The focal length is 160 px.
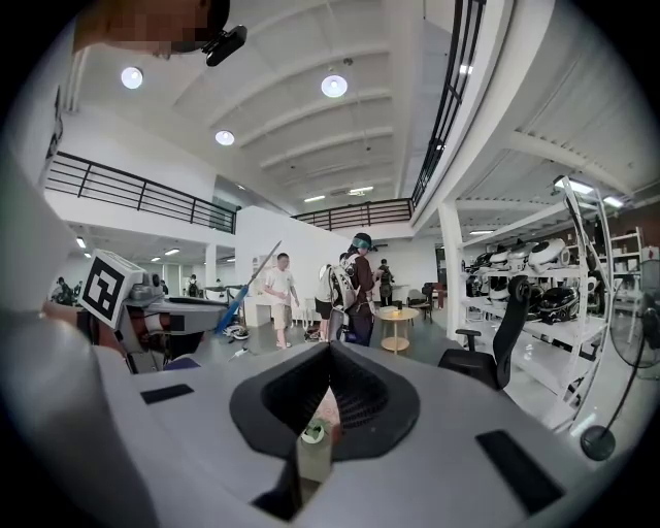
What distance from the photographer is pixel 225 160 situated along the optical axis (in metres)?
4.090

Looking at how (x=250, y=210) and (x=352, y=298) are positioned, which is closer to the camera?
(x=352, y=298)

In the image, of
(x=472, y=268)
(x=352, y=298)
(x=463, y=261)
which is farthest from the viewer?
(x=463, y=261)

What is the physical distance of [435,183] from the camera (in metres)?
2.065

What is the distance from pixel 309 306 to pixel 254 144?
235.74 inches

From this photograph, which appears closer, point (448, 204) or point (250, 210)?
point (448, 204)

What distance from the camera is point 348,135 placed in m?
4.532

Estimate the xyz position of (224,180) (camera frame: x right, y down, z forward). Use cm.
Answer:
(-408.2, -321.5, 473.5)

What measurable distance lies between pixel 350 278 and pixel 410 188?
23.212 feet

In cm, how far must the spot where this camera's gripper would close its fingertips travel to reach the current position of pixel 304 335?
323.3

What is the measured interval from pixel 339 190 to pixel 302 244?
17.066 ft

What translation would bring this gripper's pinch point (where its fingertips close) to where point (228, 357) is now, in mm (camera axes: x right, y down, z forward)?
(-1619, 1365, 1850)

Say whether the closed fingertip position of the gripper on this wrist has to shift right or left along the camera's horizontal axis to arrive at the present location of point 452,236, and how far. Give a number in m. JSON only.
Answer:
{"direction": "right", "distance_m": 1.905}

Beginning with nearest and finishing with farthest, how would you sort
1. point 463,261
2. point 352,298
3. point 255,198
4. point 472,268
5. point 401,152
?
point 352,298 < point 472,268 < point 463,261 < point 401,152 < point 255,198

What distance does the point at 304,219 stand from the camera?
5681 mm

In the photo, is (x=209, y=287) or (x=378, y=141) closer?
(x=209, y=287)

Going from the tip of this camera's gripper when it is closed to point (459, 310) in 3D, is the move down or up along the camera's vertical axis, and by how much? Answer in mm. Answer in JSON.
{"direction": "down", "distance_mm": 650}

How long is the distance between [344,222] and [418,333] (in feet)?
13.010

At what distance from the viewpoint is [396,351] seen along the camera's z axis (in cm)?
165.8

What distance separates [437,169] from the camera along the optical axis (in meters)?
1.851

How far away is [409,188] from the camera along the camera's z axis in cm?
630.7

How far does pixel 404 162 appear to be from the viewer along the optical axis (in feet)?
14.219

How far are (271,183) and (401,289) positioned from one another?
7097 millimetres

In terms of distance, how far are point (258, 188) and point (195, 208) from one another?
9.646ft

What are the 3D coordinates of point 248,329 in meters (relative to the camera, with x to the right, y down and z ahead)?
(-2.009, 1.497, 3.282)

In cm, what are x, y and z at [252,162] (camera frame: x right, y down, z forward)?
(-326.1, -420.6, 520.3)

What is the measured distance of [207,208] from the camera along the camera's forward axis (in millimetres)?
3729
